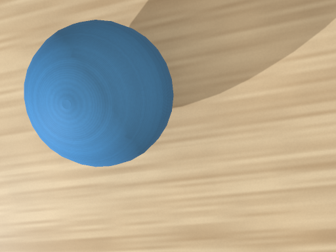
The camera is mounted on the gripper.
**Question:** Distance of the ball at (98, 93) relative to the spot at pixel (53, 72)?
**Answer:** ~16 mm

**Question:** how about the ball at (98, 93), is it farther than 50 mm from the camera
Return a boolean.
**Answer:** True

**Question:** Which object has the greater depth, the spot at pixel (53, 72) or the spot at pixel (238, 242)?
**Answer:** The spot at pixel (238, 242)

**Question:** camera to the spot at pixel (158, 250) distance pls
**Answer:** ~166 mm

**Question:** How far does the camera sit from the spot at pixel (190, 225)?
**Answer:** ~159 mm

